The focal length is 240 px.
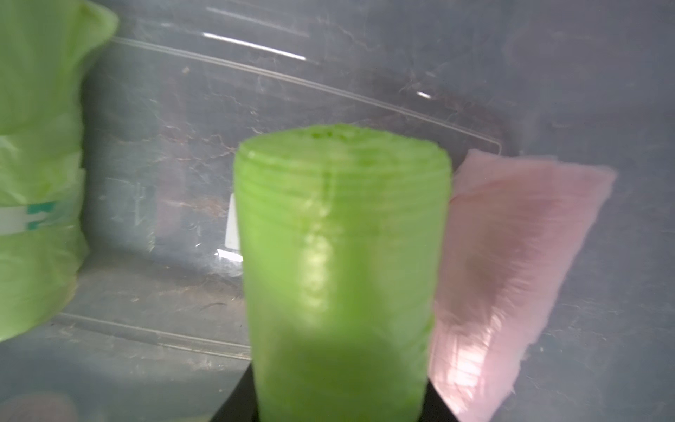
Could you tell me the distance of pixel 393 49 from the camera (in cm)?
12.0

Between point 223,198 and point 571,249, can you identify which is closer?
point 571,249

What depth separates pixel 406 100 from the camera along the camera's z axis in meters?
0.126

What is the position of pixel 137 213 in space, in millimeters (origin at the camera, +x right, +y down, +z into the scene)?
(-109, 5, 132)

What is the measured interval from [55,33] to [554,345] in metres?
0.310

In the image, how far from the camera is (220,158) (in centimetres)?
12.8

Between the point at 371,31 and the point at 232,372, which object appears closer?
the point at 371,31

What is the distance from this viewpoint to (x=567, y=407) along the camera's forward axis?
0.178m

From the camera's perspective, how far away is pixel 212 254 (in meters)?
0.139

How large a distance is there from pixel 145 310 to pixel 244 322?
60mm

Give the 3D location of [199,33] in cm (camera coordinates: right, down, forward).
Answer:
(-6.5, -7.8, 11.6)

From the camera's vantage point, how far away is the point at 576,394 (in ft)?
0.577

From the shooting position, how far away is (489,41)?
12.1cm

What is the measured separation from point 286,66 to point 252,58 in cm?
1.7

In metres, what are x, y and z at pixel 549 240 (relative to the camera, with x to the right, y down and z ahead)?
(0.089, 0.014, 0.097)

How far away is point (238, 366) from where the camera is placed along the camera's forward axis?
155mm

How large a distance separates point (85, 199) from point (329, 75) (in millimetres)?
146

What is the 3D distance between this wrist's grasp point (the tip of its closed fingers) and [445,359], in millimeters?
60

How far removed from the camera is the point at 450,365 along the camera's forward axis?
4.46 inches

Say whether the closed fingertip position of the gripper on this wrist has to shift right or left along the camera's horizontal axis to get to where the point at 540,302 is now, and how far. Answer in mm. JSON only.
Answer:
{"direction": "right", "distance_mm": 90}

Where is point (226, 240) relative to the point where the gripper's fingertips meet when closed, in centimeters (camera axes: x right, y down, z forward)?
(-6.2, -3.1, 4.2)

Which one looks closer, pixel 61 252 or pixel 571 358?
pixel 61 252

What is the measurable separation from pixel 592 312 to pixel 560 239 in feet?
0.398

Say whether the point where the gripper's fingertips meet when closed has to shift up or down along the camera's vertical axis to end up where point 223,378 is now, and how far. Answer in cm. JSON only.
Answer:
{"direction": "down", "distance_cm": 5.7}

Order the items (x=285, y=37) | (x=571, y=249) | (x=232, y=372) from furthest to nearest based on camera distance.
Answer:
(x=232, y=372), (x=285, y=37), (x=571, y=249)

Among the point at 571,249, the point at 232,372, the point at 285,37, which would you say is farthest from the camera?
the point at 232,372
